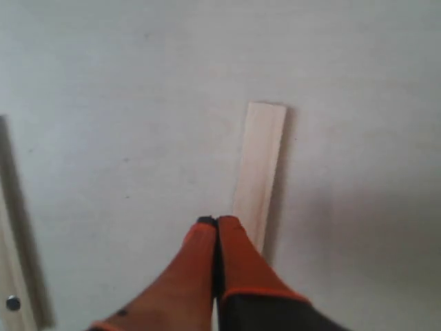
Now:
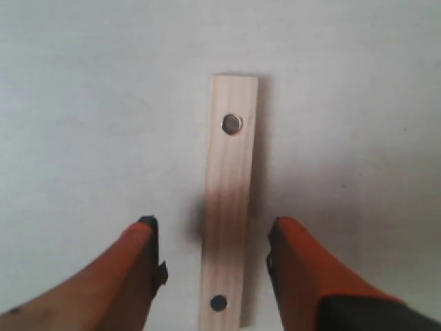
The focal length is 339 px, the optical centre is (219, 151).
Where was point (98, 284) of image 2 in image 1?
on the gripper
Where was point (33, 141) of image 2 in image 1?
[355, 141]
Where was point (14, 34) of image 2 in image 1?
[361, 59]
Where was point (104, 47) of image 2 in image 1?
[427, 75]
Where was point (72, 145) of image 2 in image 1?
[385, 148]
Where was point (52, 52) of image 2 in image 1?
[387, 75]
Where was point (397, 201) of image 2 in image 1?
out of view
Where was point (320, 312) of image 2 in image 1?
on the gripper
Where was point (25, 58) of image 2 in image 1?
[366, 78]
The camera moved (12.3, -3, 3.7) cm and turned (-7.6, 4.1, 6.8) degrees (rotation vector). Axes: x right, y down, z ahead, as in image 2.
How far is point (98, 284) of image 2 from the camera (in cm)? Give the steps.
Match in image 1: it moves with the camera, so can't triangulate
Depth: about 7.4 cm
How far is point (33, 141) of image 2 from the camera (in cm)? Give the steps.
Match in image 1: (355, 141)
Lens distortion: small
With the camera's turn undone = (355, 141) rotated by (7.6, -4.1, -6.8) degrees = (325, 82)
Parallax in x = 325 - 33 = 292 px
Pixels from centre = 325 - 219 = 106 px
Depth = (focal length * move right - pixels from centre * move ahead) / parallax = (339 * 12.3 - 106 * 3.7) / 292 = (4169.7 - 392.2) / 292 = 3777.5 / 292 = 12.9 cm
